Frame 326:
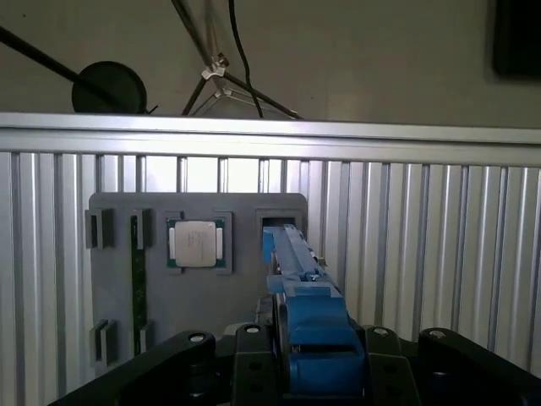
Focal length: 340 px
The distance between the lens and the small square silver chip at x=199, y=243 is 0.307 m.
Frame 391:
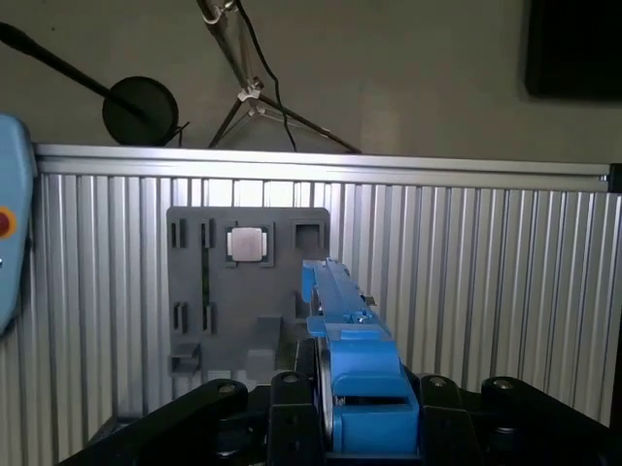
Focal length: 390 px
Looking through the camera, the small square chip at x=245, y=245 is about 0.481 m away.
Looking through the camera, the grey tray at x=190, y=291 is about 0.495 m away.
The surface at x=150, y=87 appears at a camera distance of 1.229 m.
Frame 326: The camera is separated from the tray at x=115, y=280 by 0.319 m.
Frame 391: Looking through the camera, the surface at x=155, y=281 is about 0.500 m away.
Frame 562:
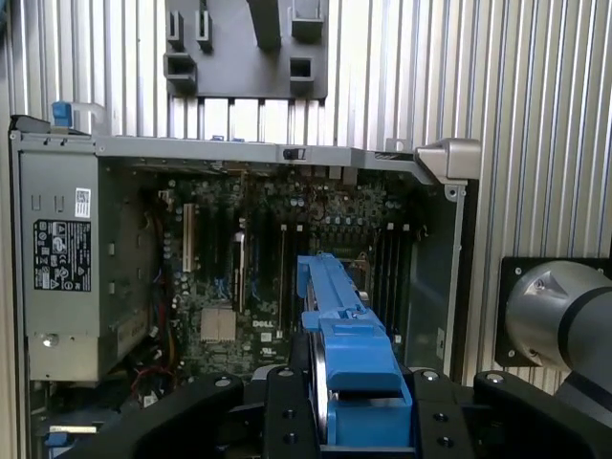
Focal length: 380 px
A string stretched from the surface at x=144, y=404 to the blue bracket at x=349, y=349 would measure 0.428 m.
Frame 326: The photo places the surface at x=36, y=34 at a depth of 1.110 m.
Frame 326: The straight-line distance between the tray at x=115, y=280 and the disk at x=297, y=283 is 0.251 m.
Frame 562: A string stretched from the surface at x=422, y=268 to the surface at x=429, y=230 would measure 0.055 m.
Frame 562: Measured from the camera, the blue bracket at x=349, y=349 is 0.111 m away.
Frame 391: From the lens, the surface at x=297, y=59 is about 1.276 m away.
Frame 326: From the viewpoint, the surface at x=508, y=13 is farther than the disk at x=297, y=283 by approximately 0.980 m.
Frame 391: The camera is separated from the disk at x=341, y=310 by 0.145 m.
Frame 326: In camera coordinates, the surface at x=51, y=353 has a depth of 0.329 m.
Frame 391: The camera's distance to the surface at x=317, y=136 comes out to 1.262 m.
